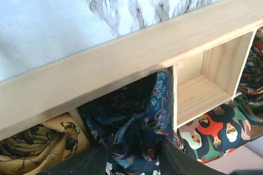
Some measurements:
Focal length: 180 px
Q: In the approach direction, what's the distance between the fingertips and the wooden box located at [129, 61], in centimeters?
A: I'd say 2.1 cm.
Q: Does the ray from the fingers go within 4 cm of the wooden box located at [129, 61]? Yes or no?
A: No.
